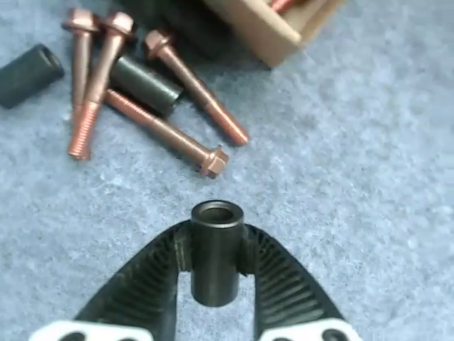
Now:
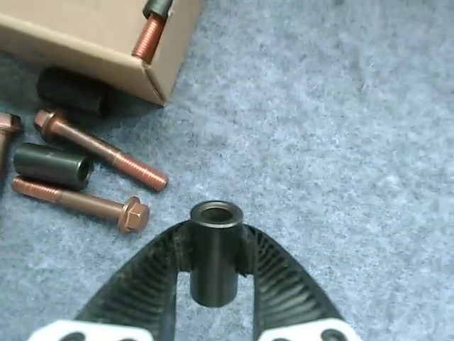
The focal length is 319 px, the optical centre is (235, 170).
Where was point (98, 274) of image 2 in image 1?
[160, 205]
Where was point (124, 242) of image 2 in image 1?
[191, 185]
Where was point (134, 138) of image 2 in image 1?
[232, 91]
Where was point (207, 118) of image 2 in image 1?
[307, 96]
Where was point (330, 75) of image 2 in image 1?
[437, 97]
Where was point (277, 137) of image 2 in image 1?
[363, 137]
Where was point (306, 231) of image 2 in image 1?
[353, 228]
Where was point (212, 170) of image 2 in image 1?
[293, 148]
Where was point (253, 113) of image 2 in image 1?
[350, 106]
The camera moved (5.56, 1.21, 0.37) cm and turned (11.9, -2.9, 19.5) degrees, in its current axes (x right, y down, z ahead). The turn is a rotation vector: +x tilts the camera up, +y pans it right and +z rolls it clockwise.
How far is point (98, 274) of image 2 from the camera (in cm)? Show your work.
Match in image 1: (160, 205)
Lens distortion: small
With the camera's turn undone = (160, 205) rotated by (-11.9, 2.9, -19.5) degrees = (201, 295)
Disparity in x = 201 - 98 = 103 px
Pixels from centre = 201 - 235 = -34 px
Depth = (focal length · move right - pixels from centre · move ahead) / disparity = (319 · 5.56 - (-34) · 0.37) / 103 = (1773.64 - (-12.58)) / 103 = 1786.22 / 103 = 17.3 cm
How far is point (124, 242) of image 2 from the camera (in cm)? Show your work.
Match in image 1: (191, 185)
Lens distortion: small
With the camera's turn undone = (191, 185) rotated by (-11.9, 2.9, -19.5) degrees = (225, 263)
Disparity in x = 225 - 124 = 101 px
Pixels from centre = 225 - 235 = -10 px
Depth = (focal length · move right - pixels from centre · move ahead) / disparity = (319 · 5.56 - (-10) · 0.37) / 101 = (1773.64 - (-3.7)) / 101 = 1777.34 / 101 = 17.6 cm
